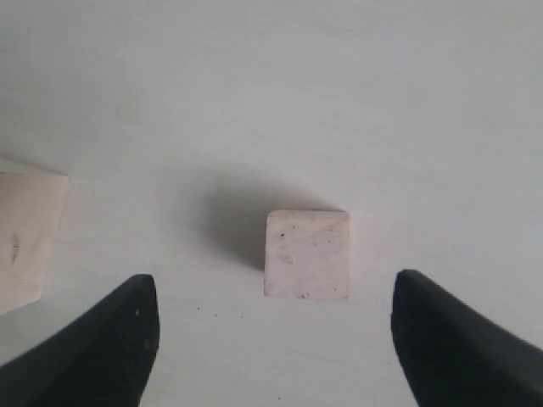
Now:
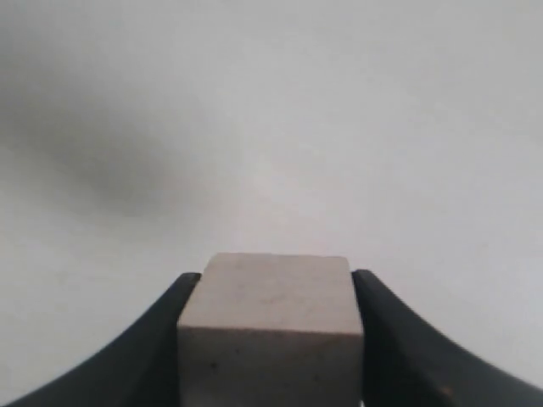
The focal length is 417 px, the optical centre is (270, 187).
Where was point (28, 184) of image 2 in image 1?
[138, 201]
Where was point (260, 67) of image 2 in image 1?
[292, 98]
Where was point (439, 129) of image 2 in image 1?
[419, 123]
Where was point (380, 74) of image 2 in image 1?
[372, 92]
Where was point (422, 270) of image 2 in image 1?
[429, 230]
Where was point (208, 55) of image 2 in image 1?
[257, 96]
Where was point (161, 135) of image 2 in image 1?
[229, 153]
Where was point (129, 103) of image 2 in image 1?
[206, 135]
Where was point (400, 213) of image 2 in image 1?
[404, 187]
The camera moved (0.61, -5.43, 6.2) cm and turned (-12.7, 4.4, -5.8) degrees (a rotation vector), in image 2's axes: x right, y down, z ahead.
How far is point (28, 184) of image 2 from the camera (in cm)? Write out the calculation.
In image 1: (138, 201)
Lens distortion: small
With the camera's turn undone = (138, 201) rotated by (12.7, -4.4, 5.8) degrees = (103, 91)
Parallax in y = 91 − 184 = -93 px
Pixels from centre = 91 − 187 = -96 px
Depth = (focal length × move down − pixels from centre × move ahead) ÷ parallax = (417 × (-5.43) − (-96) × 6.2) ÷ (-93) = (-2264.31 − (-595.2)) ÷ (-93) = -1669.11 ÷ (-93) = 17.9 cm
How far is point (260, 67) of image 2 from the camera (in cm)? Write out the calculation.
In image 1: (292, 98)
Lens distortion: small
With the camera's turn undone = (292, 98) rotated by (12.7, -4.4, 5.8) degrees = (275, -3)
Parallax in y = -3 − 67 = -70 px
Pixels from centre = -3 − 187 = -190 px
Depth = (focal length × move down − pixels from centre × move ahead) ÷ parallax = (417 × (-5.43) − (-190) × 6.2) ÷ (-70) = (-2264.31 − (-1178)) ÷ (-70) = -1086.31 ÷ (-70) = 15.5 cm
